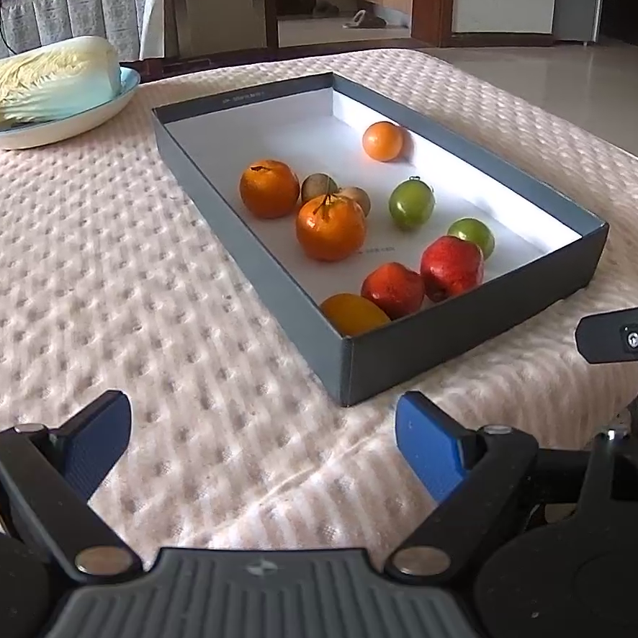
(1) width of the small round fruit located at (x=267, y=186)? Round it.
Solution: 4 centimeters
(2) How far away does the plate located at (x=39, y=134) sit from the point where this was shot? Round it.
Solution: 46 centimeters
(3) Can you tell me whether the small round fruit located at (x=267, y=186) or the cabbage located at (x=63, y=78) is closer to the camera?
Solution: the small round fruit
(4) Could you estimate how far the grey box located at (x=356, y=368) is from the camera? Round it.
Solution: 21 centimeters
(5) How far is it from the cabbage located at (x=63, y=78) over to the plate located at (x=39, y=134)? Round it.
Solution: 7 centimeters
